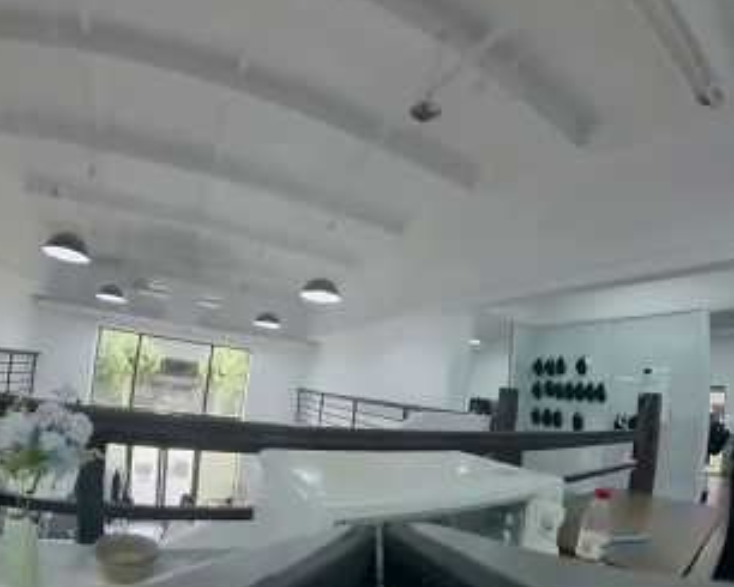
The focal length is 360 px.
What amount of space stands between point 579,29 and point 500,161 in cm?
174.8

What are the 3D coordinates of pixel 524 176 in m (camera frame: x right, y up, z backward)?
(1.706, 1.314, -3.748)

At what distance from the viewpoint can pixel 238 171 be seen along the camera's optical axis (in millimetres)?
4263

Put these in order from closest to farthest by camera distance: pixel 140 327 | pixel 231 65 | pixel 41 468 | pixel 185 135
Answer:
pixel 41 468 < pixel 231 65 < pixel 185 135 < pixel 140 327

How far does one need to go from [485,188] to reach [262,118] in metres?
2.578

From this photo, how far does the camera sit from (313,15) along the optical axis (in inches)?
93.78

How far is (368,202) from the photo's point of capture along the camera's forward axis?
4.927 m

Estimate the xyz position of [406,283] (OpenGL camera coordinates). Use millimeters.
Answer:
(558, 139, -5089)

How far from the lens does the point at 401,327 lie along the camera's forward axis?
5.374 m

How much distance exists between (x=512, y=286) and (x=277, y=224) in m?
3.483

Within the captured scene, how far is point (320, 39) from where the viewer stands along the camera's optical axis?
2.605 m

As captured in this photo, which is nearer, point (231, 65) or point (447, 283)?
point (231, 65)

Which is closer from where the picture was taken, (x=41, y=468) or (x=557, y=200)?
(x=41, y=468)

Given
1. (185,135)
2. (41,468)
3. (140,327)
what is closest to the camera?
(41,468)

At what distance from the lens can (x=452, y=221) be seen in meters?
4.588

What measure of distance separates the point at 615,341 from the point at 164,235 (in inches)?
267.94

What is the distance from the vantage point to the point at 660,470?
3145mm

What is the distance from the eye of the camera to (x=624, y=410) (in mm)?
3751

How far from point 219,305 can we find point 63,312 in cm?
289.3

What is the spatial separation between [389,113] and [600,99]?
1883mm

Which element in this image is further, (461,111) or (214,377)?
(214,377)

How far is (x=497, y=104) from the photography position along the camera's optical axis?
2.964m

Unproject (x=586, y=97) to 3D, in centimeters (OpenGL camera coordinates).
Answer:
(181.1, 168.7, -261.5)
